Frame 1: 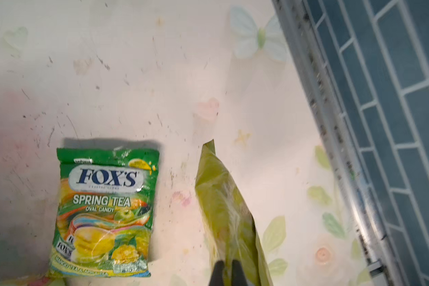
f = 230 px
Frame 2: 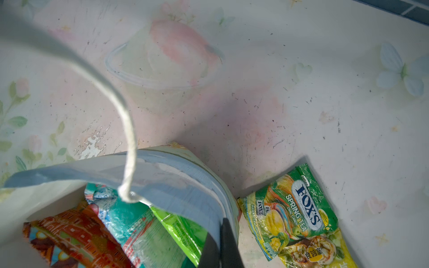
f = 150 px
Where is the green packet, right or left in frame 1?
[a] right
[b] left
[b] left

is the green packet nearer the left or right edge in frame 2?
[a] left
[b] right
[b] right

